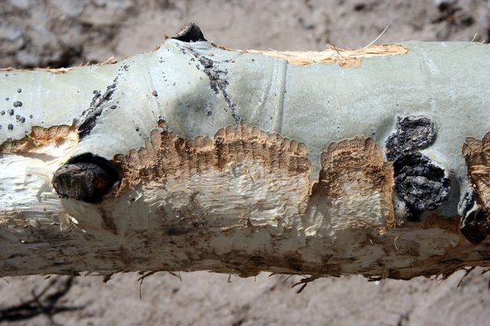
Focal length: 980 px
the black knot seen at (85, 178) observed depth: 40.0 centimeters
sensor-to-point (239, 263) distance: 44.7 centimeters
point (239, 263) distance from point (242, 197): 4.5 centimeters
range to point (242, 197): 41.5 centimeters
